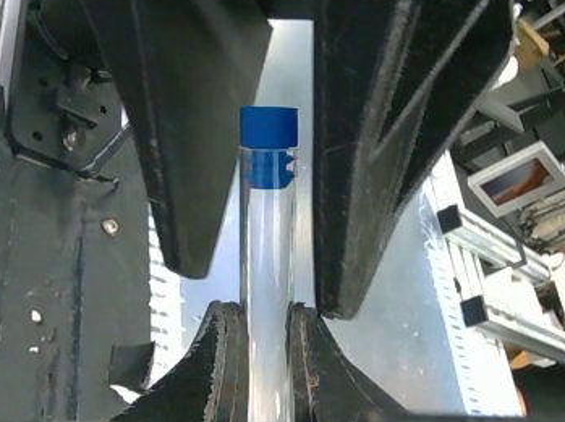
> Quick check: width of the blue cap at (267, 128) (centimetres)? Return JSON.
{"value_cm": 1.2}
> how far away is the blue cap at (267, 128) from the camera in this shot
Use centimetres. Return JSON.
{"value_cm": 13.1}
